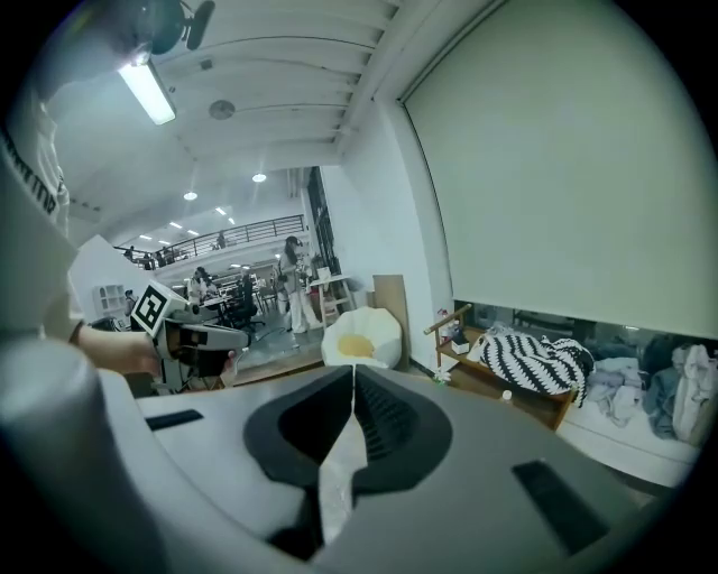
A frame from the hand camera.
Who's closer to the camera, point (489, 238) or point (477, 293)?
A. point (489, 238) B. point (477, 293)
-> A
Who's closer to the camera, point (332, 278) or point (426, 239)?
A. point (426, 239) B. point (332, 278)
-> A
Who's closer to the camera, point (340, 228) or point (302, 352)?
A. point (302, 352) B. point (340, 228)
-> A
